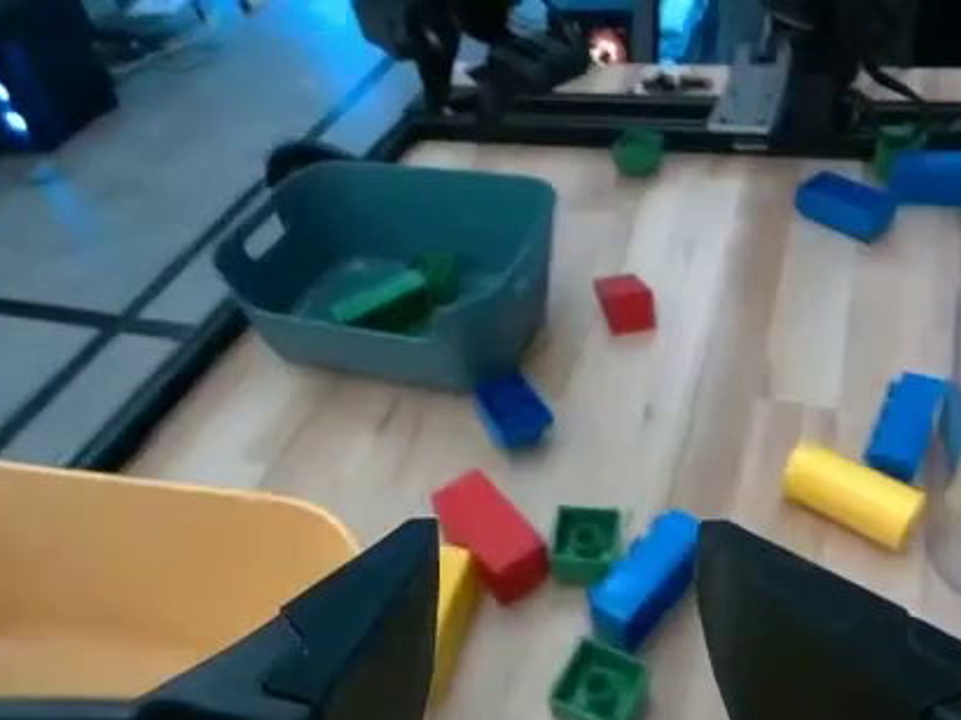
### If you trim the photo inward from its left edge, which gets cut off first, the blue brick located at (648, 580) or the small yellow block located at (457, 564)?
the small yellow block

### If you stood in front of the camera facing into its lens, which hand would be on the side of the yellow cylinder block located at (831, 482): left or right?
left

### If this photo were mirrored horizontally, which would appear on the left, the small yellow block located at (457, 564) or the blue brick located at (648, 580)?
the blue brick

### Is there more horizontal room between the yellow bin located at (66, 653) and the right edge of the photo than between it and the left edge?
yes

